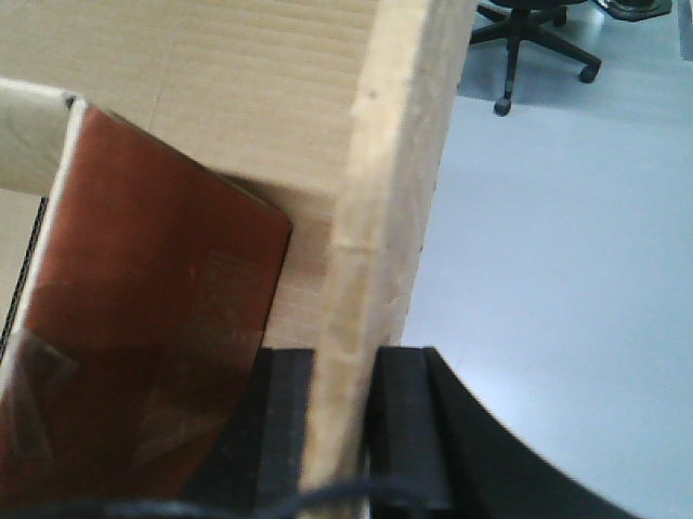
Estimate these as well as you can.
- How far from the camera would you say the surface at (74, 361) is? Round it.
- About 0.15 m
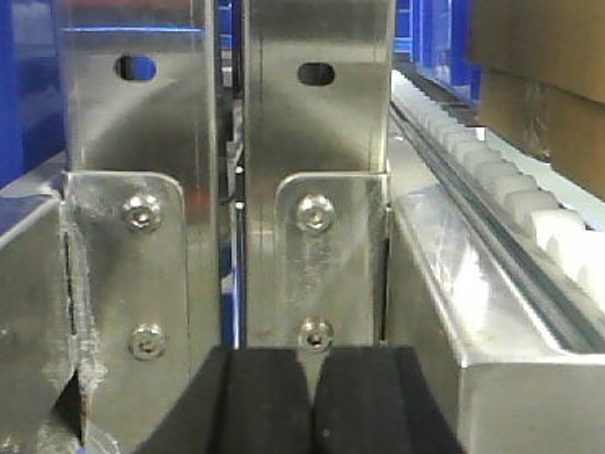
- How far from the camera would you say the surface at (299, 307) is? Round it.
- About 0.27 m
